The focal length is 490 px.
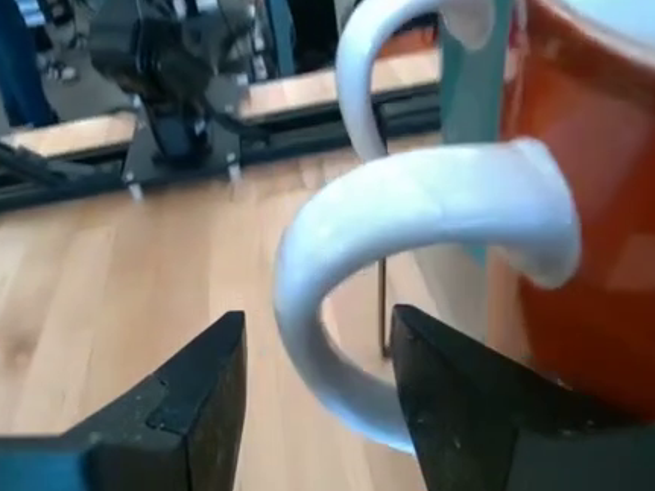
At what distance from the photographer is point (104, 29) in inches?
16.28

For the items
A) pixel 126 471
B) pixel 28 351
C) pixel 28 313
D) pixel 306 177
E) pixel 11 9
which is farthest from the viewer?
pixel 11 9

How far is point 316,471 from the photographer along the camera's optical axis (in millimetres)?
282

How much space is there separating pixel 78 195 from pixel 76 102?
2498 mm

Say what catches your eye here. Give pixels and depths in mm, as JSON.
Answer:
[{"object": "orange-sided mug", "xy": [646, 210], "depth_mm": 57}]

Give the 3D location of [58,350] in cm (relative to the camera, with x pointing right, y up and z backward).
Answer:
(-20.9, -8.2, -35.9)

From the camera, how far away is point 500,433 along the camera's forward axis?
0.065 meters

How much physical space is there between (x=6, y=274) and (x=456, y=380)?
478 mm

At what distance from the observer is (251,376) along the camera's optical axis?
0.332 metres

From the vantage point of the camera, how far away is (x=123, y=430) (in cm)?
5.7

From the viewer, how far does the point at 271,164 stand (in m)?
0.518

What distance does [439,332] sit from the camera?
0.310 feet

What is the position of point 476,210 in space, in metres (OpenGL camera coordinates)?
(0.018, 0.004, -0.065)

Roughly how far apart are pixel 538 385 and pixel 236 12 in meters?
3.022

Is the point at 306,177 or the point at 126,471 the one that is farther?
the point at 306,177

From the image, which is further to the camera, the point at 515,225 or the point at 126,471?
the point at 515,225

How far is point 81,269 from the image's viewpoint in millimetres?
425
